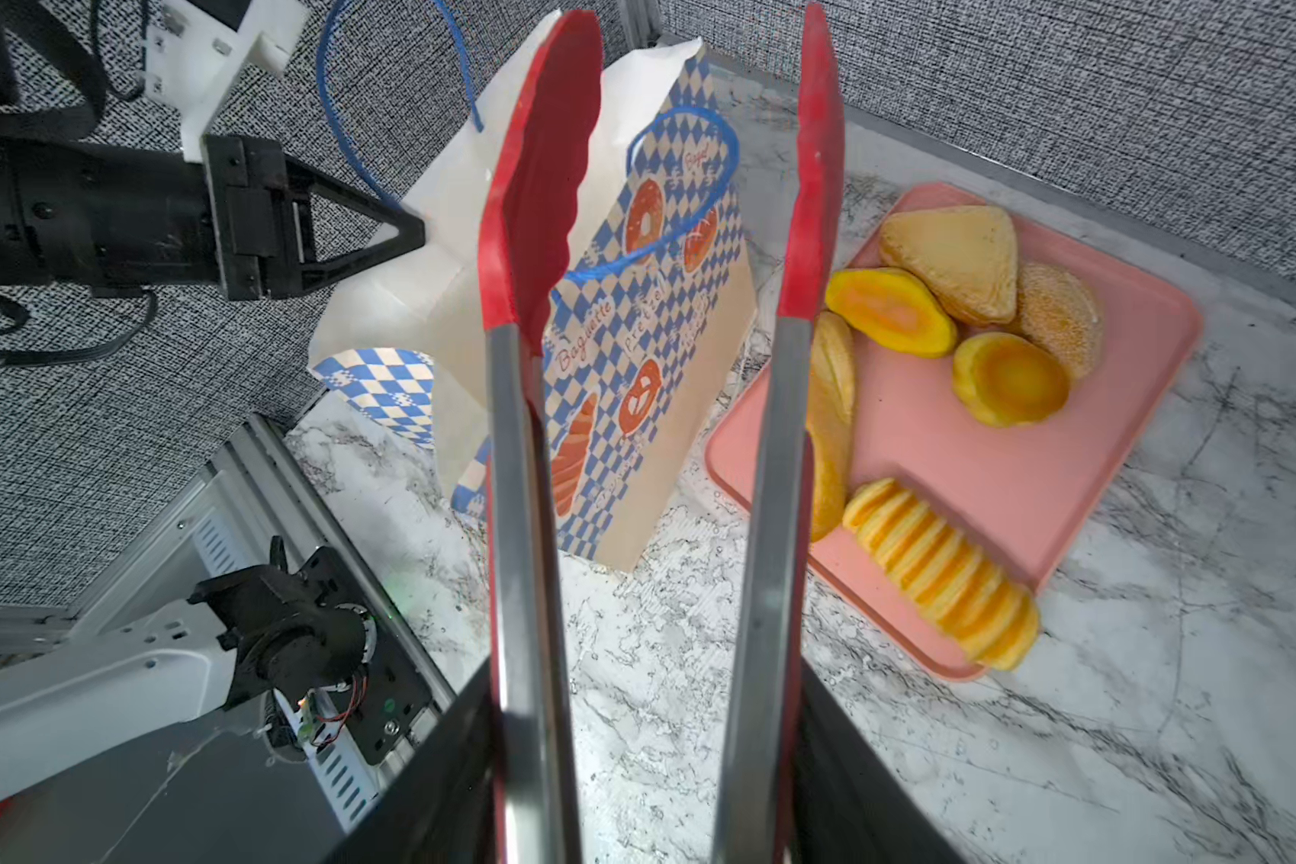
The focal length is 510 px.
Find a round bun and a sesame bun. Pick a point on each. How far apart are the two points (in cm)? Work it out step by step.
Round bun: at (1009, 380), depth ≈ 40.6 cm
Sesame bun: at (1061, 317), depth ≈ 41.4 cm
Offset in the image plane ≈ 6.8 cm
Depth offset = 41.4 − 40.6 = 0.8 cm
Total distance = √(offset in the image plane² + depth offset²) = √(6.8² + 0.8²) = 6.8 cm
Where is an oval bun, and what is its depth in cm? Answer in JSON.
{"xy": [889, 313], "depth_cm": 46.2}
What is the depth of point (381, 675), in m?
0.476
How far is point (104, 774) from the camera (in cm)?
50.4
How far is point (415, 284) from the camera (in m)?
0.321
